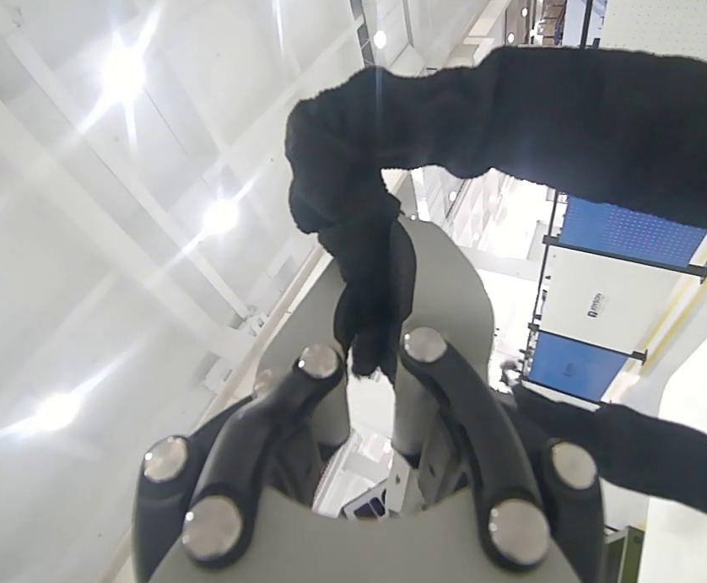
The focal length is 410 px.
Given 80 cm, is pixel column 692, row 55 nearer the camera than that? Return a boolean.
false
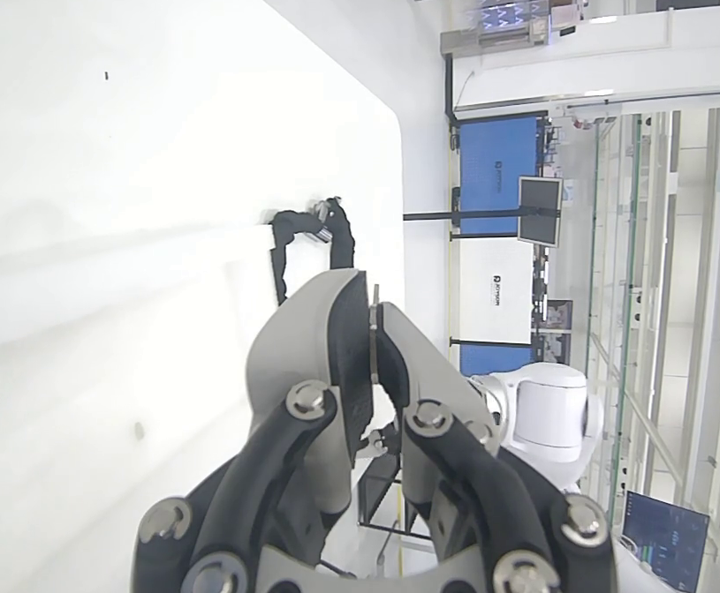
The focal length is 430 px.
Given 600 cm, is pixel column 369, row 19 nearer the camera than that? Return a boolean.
true
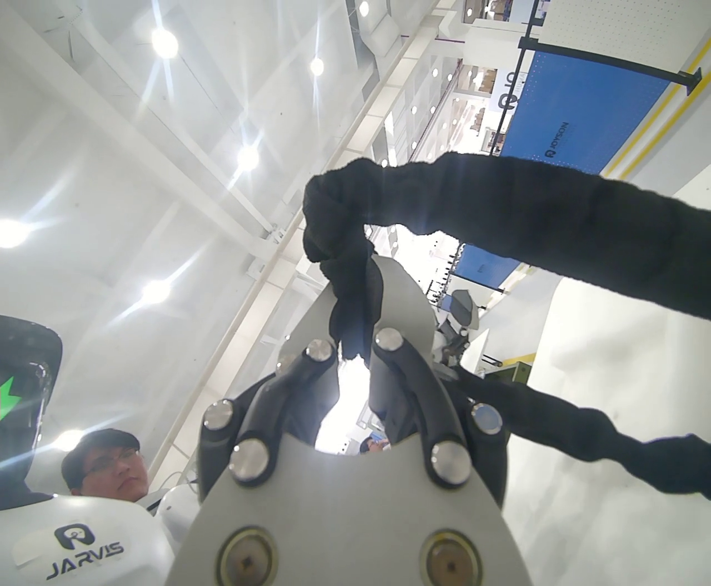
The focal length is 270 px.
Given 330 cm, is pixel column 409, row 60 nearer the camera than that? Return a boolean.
false
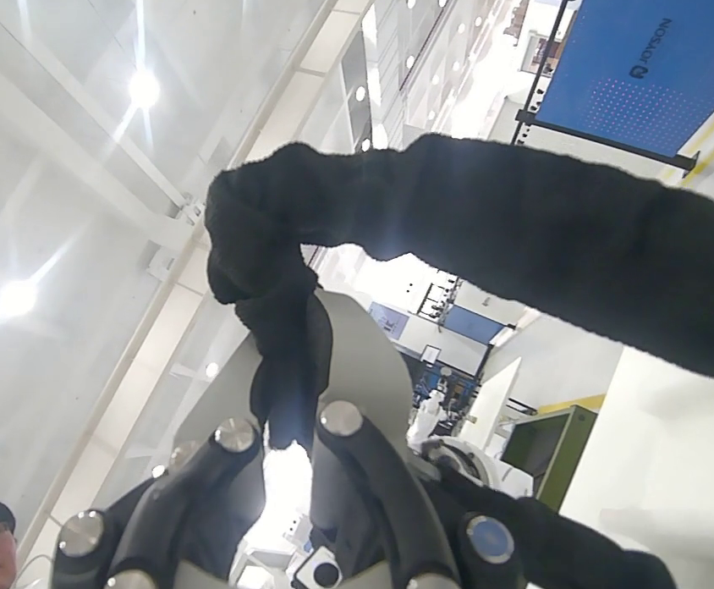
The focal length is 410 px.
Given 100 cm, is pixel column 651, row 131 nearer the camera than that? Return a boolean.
false
